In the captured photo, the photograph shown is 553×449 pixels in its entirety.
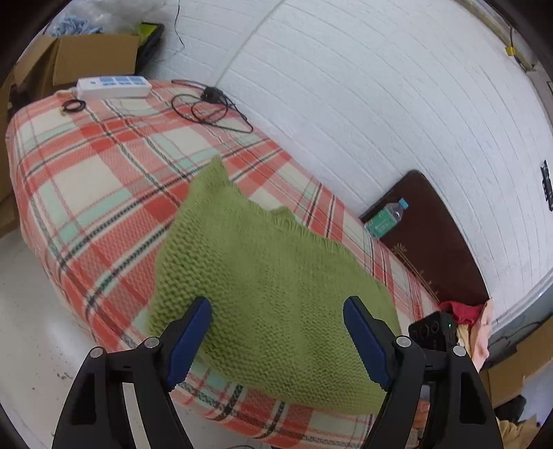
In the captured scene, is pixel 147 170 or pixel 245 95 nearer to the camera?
pixel 147 170

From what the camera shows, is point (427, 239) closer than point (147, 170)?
No

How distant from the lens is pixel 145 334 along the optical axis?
135mm

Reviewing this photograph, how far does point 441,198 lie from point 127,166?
0.778m

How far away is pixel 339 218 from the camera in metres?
0.511

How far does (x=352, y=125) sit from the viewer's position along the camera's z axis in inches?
19.60

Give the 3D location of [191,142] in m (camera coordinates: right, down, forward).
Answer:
(-0.157, -0.177, 0.333)

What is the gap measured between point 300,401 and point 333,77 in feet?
2.163

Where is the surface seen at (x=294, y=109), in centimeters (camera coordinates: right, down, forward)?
(4.8, -36.8, 51.6)

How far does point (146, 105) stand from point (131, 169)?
0.226 metres

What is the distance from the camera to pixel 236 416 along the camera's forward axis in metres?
0.132

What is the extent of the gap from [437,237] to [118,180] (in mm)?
820

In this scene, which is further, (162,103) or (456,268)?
(456,268)

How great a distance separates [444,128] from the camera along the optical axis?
1.330ft

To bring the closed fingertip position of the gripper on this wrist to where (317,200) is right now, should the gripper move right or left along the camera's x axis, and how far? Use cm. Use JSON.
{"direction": "right", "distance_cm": 9.4}

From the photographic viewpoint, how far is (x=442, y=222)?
21.18 inches

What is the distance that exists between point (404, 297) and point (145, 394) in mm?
588

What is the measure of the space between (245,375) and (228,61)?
2.400 ft

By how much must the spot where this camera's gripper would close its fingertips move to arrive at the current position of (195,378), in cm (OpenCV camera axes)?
(-6.7, 7.7, 0.6)

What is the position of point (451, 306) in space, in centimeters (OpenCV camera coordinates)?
(71.5, 27.3, 62.9)

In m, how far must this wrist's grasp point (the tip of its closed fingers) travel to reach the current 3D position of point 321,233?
0.299

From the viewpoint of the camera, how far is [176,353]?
70 millimetres

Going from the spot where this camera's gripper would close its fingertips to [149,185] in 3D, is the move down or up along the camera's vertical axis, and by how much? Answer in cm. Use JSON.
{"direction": "up", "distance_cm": 10.4}

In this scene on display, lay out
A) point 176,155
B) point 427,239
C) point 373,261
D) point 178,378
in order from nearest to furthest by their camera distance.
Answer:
point 178,378 → point 176,155 → point 373,261 → point 427,239

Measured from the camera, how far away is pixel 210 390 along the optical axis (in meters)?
0.136

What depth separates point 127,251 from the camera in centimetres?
16.6

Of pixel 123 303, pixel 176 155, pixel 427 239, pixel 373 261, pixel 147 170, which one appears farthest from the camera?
pixel 427 239
